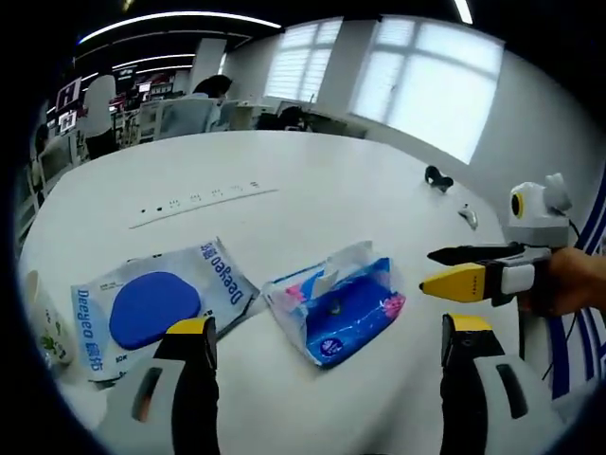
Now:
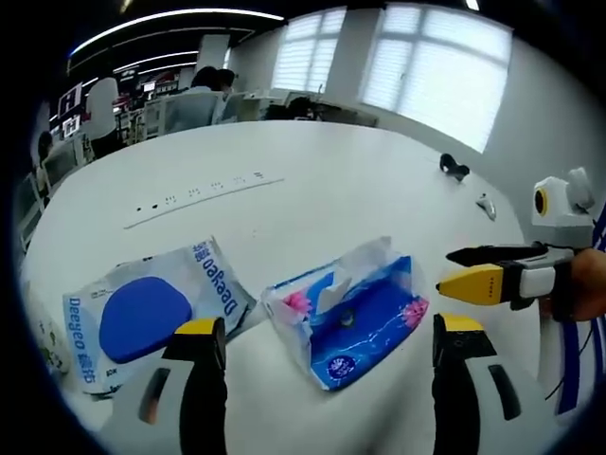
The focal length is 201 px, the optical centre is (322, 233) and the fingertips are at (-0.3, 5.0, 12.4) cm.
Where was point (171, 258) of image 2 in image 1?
[180, 255]
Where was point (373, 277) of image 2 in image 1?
[356, 273]
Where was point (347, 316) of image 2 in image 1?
[335, 306]
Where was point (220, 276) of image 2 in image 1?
[227, 271]
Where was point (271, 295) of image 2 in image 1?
[271, 288]
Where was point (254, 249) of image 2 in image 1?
[254, 250]
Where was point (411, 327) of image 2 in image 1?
[391, 318]
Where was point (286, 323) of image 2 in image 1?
[283, 311]
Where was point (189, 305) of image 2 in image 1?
[198, 296]
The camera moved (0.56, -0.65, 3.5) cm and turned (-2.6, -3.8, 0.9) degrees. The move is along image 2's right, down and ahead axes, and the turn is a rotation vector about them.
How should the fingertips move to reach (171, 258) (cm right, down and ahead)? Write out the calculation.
Match in image 1: (180, 255)
Lens distortion: too large to triangulate
Depth by eye ≈ 16.3 cm
Right of the camera ≈ -15.5 cm
Down from the camera ≈ 2.5 cm
From the fingertips = (right, down, depth) − fingertips = (-15.5, 2.5, 16.3) − (-0.3, 5.0, 12.4) = (-15.2, -2.5, 3.9) cm
Between the fingers? no
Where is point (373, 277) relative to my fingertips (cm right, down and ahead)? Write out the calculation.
Match in image 1: (356, 273)
Lens distortion: small
Without the rotation = (356, 273) rotated by (2.6, 3.8, -0.9) degrees = (370, 263)
Disparity in y = 263 − 277 = -14 px
Pixels from centre = 263 − 233 = 30 px
Depth = (focal length × move down − pixels from centre × move ahead) ÷ disparity = (201 × (-0.65) − 30 × 3.5) ÷ (-14) = (-130.65 − 105) ÷ (-14) = -235.65 ÷ (-14) = 16.8 cm
Right of the camera ≈ 4.5 cm
Down from the camera ≈ 3.8 cm
From the fingertips = (right, down, depth) − fingertips = (4.5, 3.8, 16.8) − (-0.3, 5.0, 12.4) = (4.8, -1.2, 4.4) cm
Between the fingers? no
